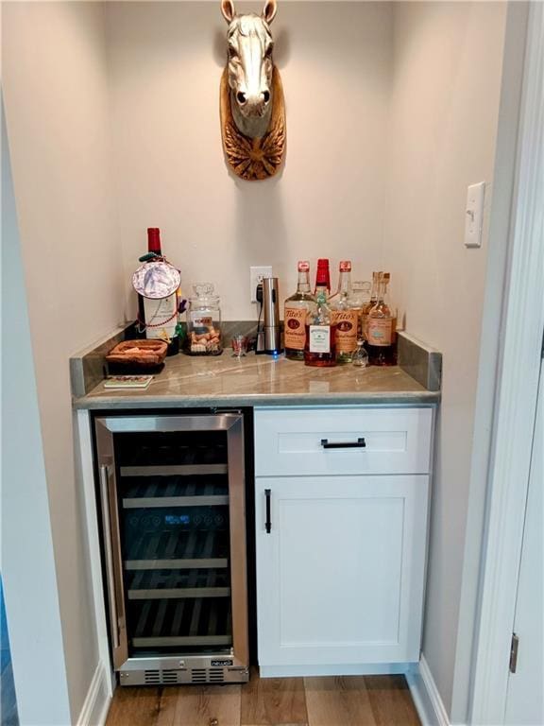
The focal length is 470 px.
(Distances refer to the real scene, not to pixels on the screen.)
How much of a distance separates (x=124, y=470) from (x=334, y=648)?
2.67ft

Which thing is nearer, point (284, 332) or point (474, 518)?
point (474, 518)

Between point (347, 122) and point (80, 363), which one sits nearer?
point (80, 363)

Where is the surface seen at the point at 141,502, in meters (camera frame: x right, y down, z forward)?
(-0.37, 0.39, 1.32)

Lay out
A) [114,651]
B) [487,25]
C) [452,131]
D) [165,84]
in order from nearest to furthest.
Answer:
[487,25]
[452,131]
[114,651]
[165,84]

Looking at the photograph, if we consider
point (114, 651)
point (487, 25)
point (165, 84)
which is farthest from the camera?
point (165, 84)

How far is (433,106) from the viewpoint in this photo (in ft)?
4.13

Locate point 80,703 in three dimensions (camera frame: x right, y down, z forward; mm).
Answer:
(-495, 882, 1219)

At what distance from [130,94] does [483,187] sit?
1.27 m

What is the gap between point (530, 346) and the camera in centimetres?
96

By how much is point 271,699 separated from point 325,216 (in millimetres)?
1587

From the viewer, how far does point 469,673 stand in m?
1.16

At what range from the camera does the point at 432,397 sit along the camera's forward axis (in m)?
1.23

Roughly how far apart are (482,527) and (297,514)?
0.47 metres

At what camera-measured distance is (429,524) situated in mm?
1328

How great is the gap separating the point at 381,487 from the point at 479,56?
3.41ft

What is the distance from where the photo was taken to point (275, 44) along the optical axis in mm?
1608

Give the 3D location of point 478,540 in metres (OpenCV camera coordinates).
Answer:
(0.48, 0.41, 1.09)

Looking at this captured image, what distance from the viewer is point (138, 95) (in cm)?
163

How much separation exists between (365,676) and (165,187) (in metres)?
1.77

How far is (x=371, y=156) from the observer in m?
1.70

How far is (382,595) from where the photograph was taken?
1362 millimetres
